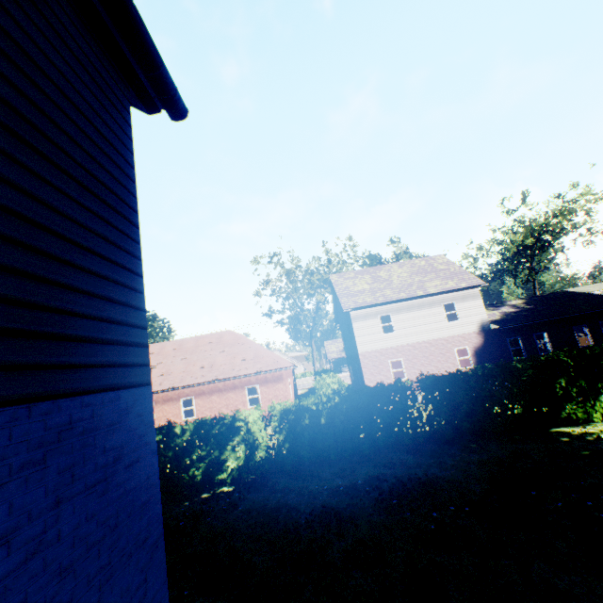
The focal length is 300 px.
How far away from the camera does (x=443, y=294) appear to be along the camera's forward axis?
77.4ft

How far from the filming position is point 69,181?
212 cm

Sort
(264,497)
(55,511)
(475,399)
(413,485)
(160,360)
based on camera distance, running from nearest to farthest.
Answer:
(55,511)
(413,485)
(264,497)
(475,399)
(160,360)

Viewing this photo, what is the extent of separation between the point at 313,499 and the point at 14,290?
836 centimetres

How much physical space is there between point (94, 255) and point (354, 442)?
10210mm

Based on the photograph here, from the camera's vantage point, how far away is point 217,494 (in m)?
9.45

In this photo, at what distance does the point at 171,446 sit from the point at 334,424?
547 cm

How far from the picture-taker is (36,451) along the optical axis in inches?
59.9

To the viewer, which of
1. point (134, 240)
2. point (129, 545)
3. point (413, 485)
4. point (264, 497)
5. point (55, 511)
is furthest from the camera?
point (264, 497)

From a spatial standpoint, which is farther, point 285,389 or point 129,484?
point 285,389

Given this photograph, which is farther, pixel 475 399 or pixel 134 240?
pixel 475 399

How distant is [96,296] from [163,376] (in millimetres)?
24898

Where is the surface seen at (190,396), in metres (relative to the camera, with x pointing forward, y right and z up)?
(22.95, -8.43, -7.21)

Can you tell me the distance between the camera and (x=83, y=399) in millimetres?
1884

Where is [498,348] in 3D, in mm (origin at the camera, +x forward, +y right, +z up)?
(22609, 14802, -3497)

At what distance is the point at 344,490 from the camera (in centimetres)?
806

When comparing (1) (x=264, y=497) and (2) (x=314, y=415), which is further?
(2) (x=314, y=415)

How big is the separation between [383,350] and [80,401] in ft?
74.3

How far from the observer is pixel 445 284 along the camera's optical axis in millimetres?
24281

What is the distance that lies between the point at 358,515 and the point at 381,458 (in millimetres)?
3568

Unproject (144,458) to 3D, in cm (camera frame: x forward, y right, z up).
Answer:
(238, -124, -124)

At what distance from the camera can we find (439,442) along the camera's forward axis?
10438 millimetres

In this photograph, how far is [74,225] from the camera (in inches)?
82.4
